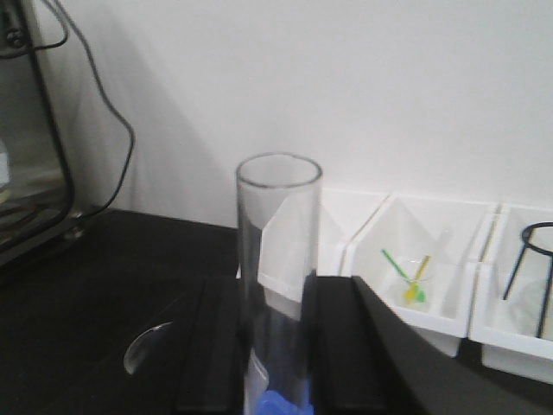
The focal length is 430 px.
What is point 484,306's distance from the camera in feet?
1.552

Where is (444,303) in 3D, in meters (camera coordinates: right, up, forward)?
(0.243, -0.154, 0.611)

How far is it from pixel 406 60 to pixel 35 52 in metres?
0.720

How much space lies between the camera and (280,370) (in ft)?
0.330

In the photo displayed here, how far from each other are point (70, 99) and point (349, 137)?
673 mm

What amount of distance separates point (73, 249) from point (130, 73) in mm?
408

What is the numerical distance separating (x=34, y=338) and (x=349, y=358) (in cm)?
72.2

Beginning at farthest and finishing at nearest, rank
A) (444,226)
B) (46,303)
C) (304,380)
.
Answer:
1. (46,303)
2. (444,226)
3. (304,380)

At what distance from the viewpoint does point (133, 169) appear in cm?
104.8

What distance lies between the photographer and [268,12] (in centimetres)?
70.9

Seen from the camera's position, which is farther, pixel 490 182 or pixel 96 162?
pixel 96 162

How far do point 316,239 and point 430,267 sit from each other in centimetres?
63.4

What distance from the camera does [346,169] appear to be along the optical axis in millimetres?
738

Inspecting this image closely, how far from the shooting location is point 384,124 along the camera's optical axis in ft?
2.204

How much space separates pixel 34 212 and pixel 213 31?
535 millimetres

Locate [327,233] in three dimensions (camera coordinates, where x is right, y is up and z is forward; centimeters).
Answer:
(9.6, -7.0, 77.1)

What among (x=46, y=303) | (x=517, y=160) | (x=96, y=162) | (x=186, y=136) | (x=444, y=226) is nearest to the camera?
(x=517, y=160)

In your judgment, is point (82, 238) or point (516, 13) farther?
point (82, 238)

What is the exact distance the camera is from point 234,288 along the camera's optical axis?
0.343 ft

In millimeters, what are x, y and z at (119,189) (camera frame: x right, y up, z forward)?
(-396, 14, 1099)

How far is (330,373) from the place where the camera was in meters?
0.078

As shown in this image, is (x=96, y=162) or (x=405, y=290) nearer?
(x=405, y=290)

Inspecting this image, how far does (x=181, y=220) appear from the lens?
1.032 metres
